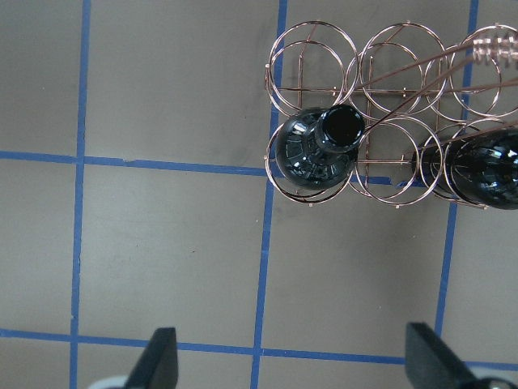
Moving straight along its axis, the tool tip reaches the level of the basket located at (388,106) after 32.8 cm.
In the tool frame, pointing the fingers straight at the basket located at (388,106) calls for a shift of 14.9 cm right and 14.0 cm up.
